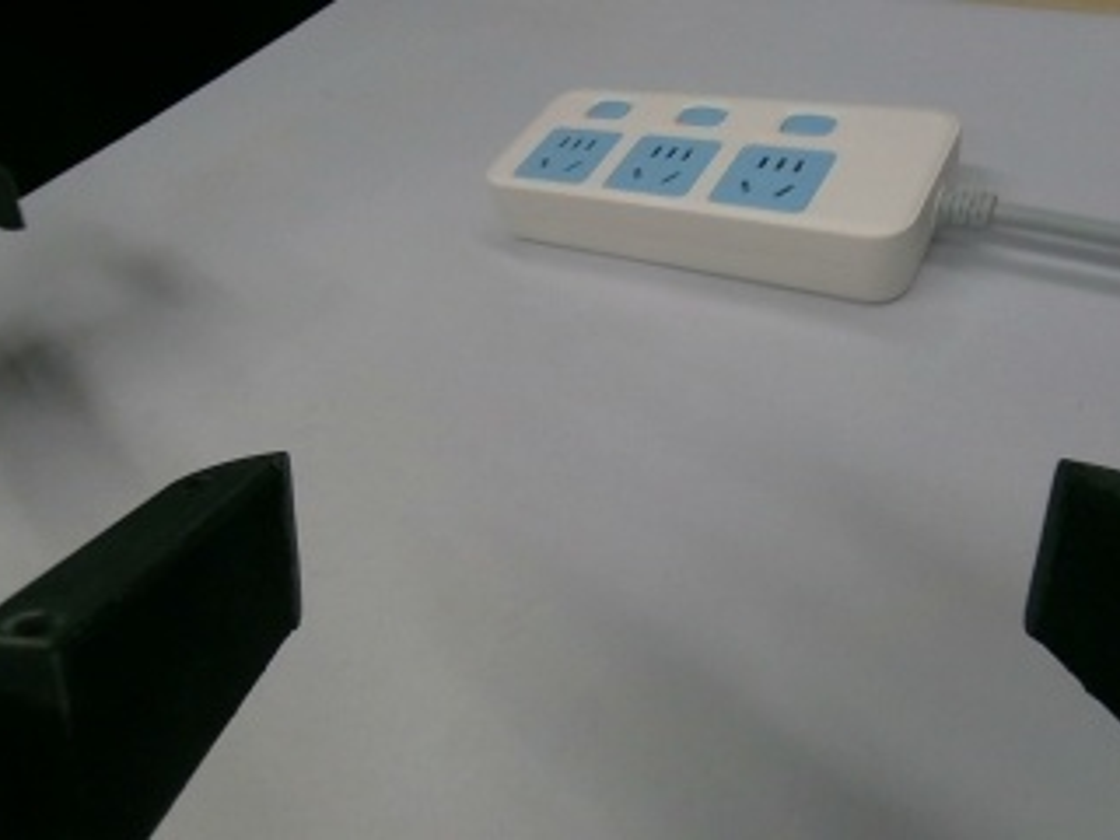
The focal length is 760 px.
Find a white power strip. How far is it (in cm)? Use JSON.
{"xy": [768, 190], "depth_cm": 25.2}
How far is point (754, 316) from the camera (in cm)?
25.8
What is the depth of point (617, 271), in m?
0.291
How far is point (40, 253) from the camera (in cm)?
43.7
